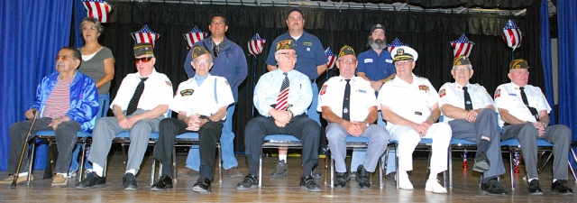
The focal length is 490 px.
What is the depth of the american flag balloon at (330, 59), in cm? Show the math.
Opposite edges: (329, 46), (332, 68)
Physical span ≈ 37.4 cm
Apparent span = √((332 - 329)² + (68 - 46)²) = 22 px
Depth = focal length · physical span / apparent span = 490 · 37.4 / 22 = 833.0 cm
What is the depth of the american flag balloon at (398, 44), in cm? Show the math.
Opposite edges: (388, 52), (406, 44)
Physical span ≈ 32.5 cm
Apparent span = √((406 - 388)² + (52 - 44)²) = 20 px
Depth = focal length · physical span / apparent span = 490 · 32.5 / 20 = 796.2 cm
